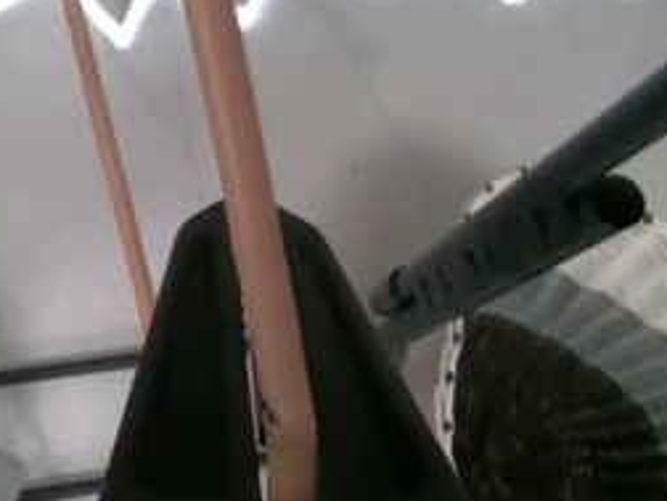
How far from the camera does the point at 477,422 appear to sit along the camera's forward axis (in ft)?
3.527

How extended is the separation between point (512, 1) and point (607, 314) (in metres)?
0.630

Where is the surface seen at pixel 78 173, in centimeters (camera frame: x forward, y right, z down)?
(110.7, -34.5, -10.4)

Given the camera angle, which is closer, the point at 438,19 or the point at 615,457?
the point at 615,457

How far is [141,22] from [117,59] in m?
0.075

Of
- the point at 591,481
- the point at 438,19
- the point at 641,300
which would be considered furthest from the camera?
the point at 438,19

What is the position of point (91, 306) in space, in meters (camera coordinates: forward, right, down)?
(1.059, -0.312, 0.072)

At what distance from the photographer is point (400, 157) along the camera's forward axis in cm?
124.8

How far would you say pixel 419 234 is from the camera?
1.214 meters

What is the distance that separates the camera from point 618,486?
1071mm

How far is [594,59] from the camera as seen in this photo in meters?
1.378

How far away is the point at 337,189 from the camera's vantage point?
120.6 cm

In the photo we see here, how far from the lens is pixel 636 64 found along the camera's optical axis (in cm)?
138.5

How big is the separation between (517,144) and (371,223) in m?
0.259

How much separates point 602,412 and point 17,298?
28.55 inches

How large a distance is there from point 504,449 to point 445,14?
65.8 centimetres

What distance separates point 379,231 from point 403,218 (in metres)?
0.041

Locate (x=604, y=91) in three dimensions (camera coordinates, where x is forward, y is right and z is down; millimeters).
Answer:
(1361, 395, -237)

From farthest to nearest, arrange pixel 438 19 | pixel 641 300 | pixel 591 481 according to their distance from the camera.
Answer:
1. pixel 438 19
2. pixel 591 481
3. pixel 641 300

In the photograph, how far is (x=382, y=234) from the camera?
3.943ft

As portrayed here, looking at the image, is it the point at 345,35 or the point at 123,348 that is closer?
the point at 123,348

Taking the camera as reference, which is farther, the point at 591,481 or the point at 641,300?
the point at 591,481

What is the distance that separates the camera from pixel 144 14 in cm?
120.9
